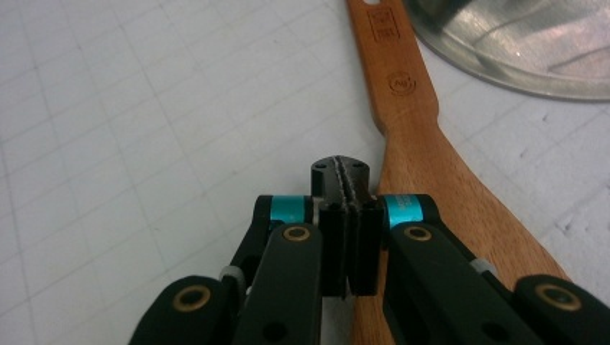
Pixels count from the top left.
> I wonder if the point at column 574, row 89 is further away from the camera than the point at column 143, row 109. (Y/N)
N
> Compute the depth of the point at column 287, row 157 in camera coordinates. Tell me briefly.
That's 12.4 centimetres.
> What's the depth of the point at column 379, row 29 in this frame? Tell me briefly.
That's 13.5 centimetres.
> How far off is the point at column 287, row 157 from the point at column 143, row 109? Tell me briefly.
Close to 7.3 centimetres.
